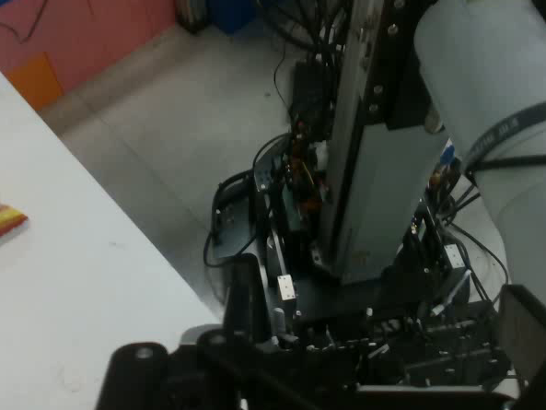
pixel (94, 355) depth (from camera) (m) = 0.57
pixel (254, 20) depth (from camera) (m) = 1.57
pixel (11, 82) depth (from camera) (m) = 1.31
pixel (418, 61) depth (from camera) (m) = 0.48
